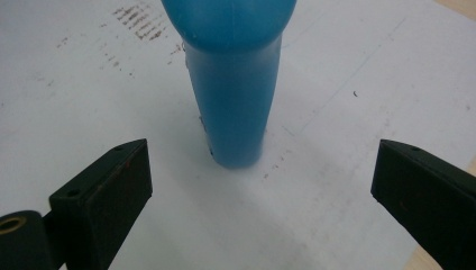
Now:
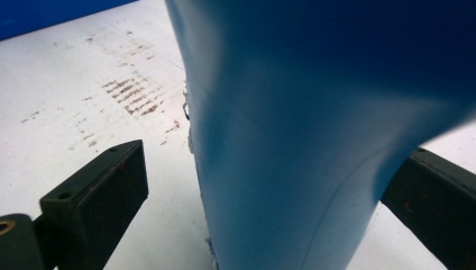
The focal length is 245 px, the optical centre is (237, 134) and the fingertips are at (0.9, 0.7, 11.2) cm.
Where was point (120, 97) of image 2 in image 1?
[130, 24]
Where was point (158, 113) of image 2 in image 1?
[163, 38]
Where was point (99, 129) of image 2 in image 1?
[118, 52]
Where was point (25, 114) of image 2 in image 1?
[56, 40]
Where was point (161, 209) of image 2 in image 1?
[171, 109]
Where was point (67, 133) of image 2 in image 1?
[95, 56]
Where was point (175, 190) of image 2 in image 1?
[181, 97]
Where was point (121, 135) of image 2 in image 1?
[136, 57]
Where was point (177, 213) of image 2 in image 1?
[183, 111]
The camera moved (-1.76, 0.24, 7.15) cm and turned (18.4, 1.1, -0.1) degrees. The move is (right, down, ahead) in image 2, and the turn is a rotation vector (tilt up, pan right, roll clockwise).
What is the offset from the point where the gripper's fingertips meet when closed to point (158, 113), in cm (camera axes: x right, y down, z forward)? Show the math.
Same point in image 1: (163, 38)
Lens distortion: small
With the camera's turn undone = (163, 38) rotated by (-18.4, -1.1, 0.1) degrees = (163, 121)
Parallax in y = 121 - 113 = 8 px, too small to triangulate
Depth: about 21.9 cm
Right of the camera = (x - centre x) * depth / focal length = (158 - 237) * 21.9 / 245 = -7.1 cm
Down from the camera = (y - centre y) * depth / focal length = (113 - 134) * 21.9 / 245 = -1.9 cm
From the fingertips = (right, down, depth) - fingertips = (-7.1, -1.9, 21.9) - (0.9, 0.7, 11.2) = (-8.0, -2.6, 10.7) cm
Between the fingers? no
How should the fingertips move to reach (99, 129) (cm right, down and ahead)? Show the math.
Same point in image 1: (118, 52)
Lens distortion: small
With the camera's turn undone = (118, 52) rotated by (-18.4, -1.1, 0.1) degrees = (119, 133)
Parallax in x = 119 - 99 = 20 px
Pixels from centre = 119 - 237 = -118 px
Depth = (focal length * move right - pixels from centre * move ahead) / parallax = (245 * (-1.76) - (-118) * 7.15) / 20 = (-431.2 - (-843.7)) / 20 = 412.5 / 20 = 20.6 cm
Right of the camera = (x - centre x) * depth / focal length = (99 - 237) * 20.6 / 245 = -11.6 cm
Down from the camera = (y - centre y) * depth / focal length = (129 - 134) * 20.6 / 245 = -0.4 cm
From the fingertips = (right, down, depth) - fingertips = (-11.6, -0.4, 20.6) - (0.9, 0.7, 11.2) = (-12.5, -1.1, 9.4) cm
Between the fingers? no
